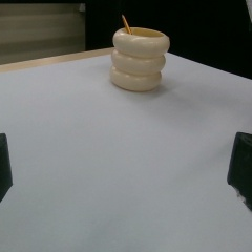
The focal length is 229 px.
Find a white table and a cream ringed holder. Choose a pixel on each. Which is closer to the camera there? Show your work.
White table: pixel (84, 130), depth ≈ 31.3 cm
Cream ringed holder: pixel (139, 59), depth ≈ 39.6 cm
Comparison: 31.3 < 39.6
Answer: white table
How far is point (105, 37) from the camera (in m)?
1.44
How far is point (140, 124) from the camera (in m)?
0.34
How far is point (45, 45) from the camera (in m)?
1.68
